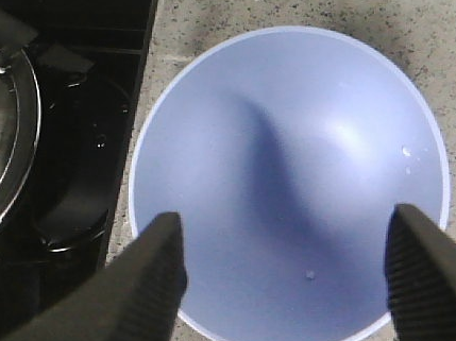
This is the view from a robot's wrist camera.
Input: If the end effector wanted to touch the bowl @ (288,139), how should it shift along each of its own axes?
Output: 0.1 inches to the right; 2.2 inches down; 7.0 inches forward
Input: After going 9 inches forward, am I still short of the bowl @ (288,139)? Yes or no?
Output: no
